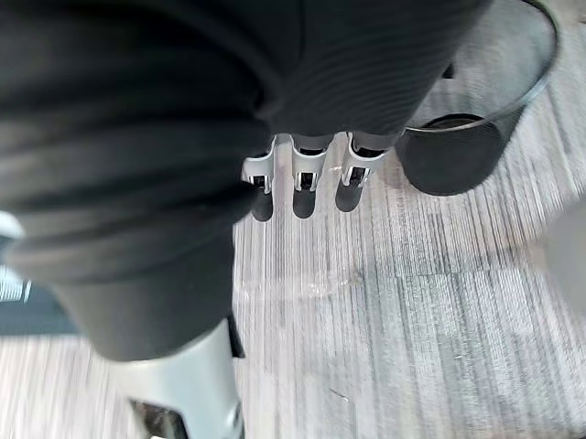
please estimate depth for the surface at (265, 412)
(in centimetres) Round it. Roughly 64 cm.
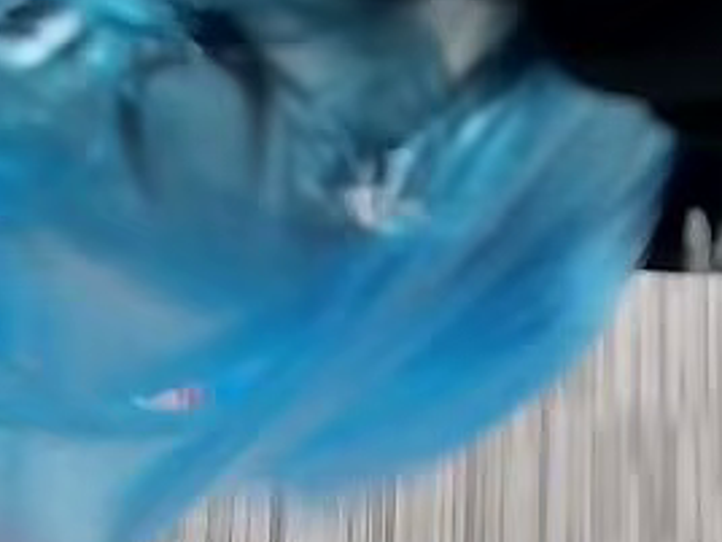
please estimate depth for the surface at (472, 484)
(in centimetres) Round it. Roughly 87 cm.
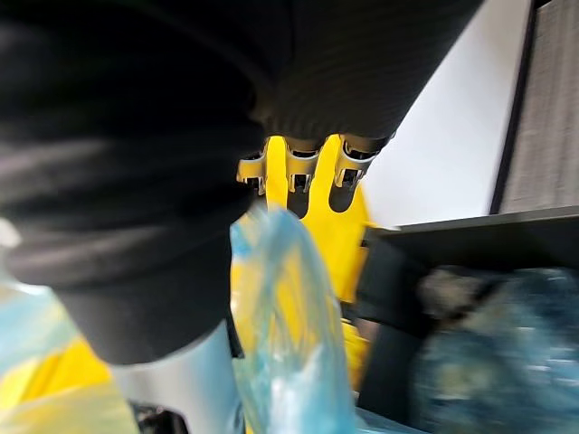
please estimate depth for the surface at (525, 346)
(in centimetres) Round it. Roughly 23 cm.
